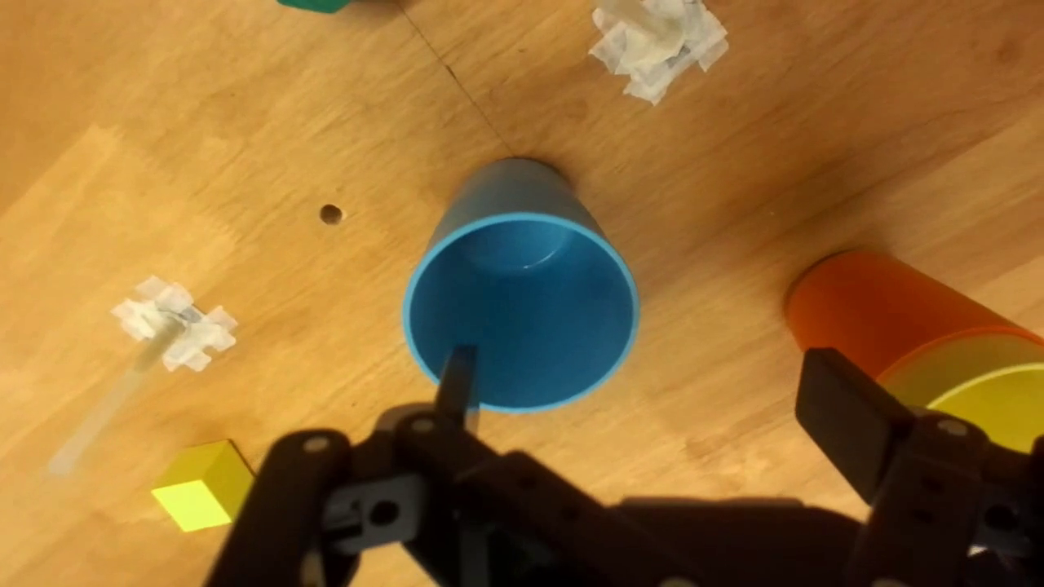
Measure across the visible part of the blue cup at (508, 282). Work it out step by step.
Physical size: about 7.6 cm
Edges: (430, 240), (629, 348)
Size in the image = sqrt((629 - 430)^2 + (348 - 240)^2) = 226 px
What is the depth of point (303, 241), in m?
0.269
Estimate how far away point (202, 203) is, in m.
0.257
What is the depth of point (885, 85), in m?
0.244
